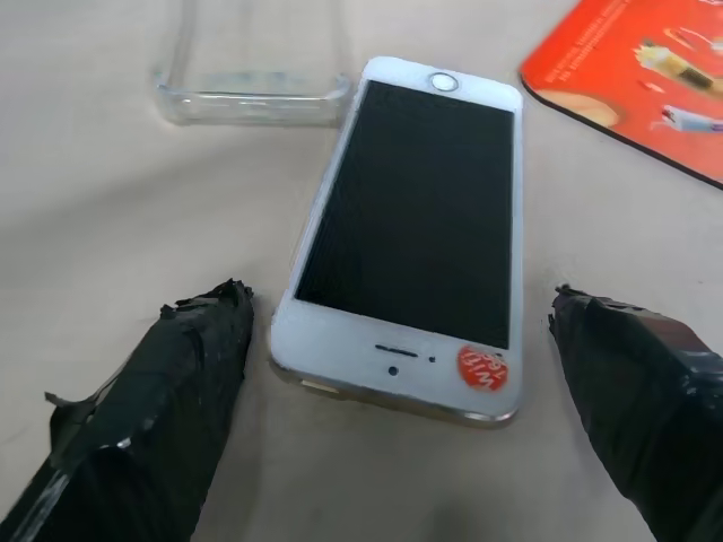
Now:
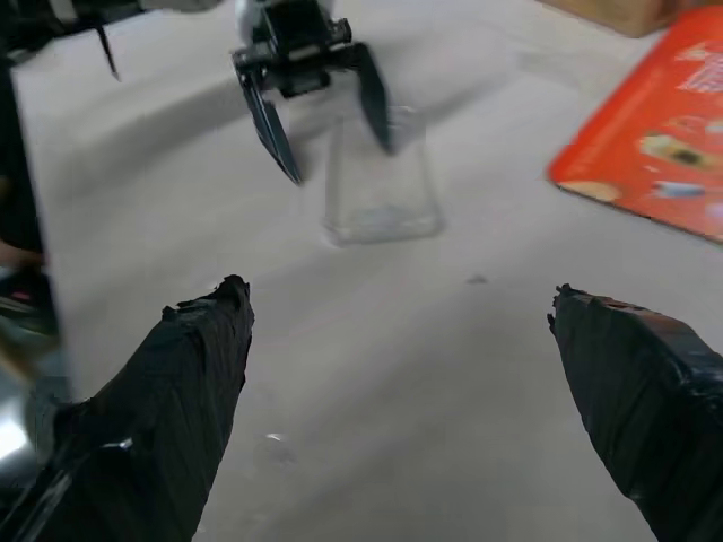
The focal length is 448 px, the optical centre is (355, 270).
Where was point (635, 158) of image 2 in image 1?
[633, 72]
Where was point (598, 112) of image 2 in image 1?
[581, 3]
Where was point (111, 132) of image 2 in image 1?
out of view
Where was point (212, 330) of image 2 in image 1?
on the gripper
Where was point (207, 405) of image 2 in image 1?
on the gripper
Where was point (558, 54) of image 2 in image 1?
out of view
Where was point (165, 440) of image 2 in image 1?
on the gripper
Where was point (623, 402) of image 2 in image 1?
on the gripper
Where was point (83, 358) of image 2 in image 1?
out of view
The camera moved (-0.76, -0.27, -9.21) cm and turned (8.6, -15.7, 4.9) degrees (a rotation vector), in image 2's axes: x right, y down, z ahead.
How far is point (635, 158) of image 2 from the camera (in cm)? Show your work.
In image 1: (633, 72)
Lens distortion: small
With the camera's turn undone = (633, 72) rotated by (-8.6, 15.7, -4.9) degrees = (795, 80)
Disparity in x = 795 - 635 = 160 px
Pixels from centre = 795 - 355 = 440 px
Depth = (focal length * move right - pixels from centre * move ahead) / disparity = (448 * (-0.76) - 440 * (-9.21)) / 160 = (-340.48 - (-4052.4)) / 160 = 3711.92 / 160 = 23.2 cm
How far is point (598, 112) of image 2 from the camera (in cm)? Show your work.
In image 1: (581, 3)
Lens distortion: small
With the camera's turn undone = (581, 3) rotated by (-8.6, 15.7, -4.9) degrees = (709, 23)
Disparity in x = 709 - 598 = 111 px
Pixels from centre = 709 - 355 = 354 px
Depth = (focal length * move right - pixels from centre * move ahead) / disparity = (448 * (-0.76) - 354 * (-9.21)) / 111 = (-340.48 - (-3260.34)) / 111 = 2919.86 / 111 = 26.3 cm
